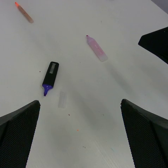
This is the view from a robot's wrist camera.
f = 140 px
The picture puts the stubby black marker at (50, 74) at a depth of 347 millimeters.
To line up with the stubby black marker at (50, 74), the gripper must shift left.
